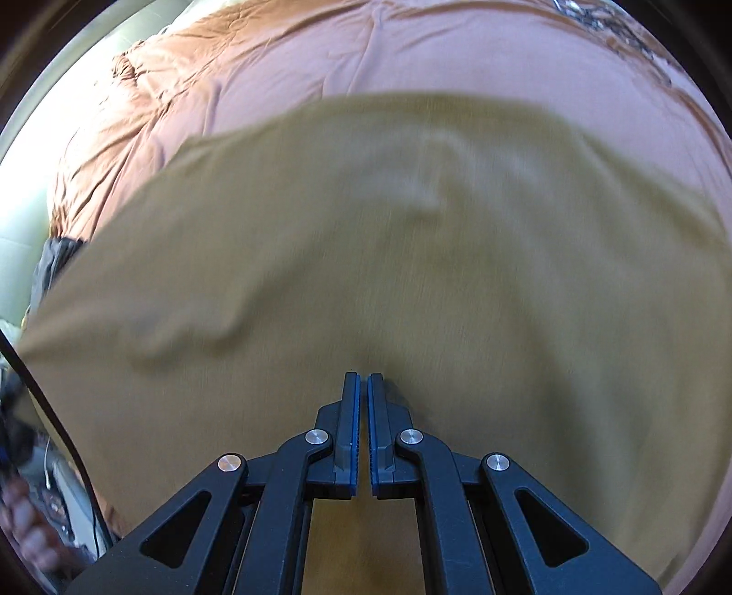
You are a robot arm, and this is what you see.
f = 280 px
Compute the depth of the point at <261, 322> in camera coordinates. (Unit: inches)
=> 5.5
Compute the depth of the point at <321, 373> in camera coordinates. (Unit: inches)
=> 5.2
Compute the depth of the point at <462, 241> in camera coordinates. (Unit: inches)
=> 5.1
